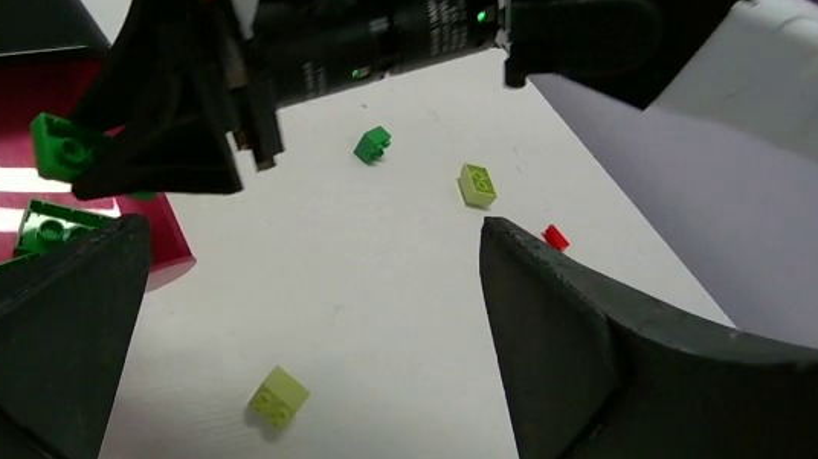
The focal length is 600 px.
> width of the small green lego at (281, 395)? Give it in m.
0.031 m.
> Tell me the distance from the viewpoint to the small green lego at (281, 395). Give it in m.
0.418 m.
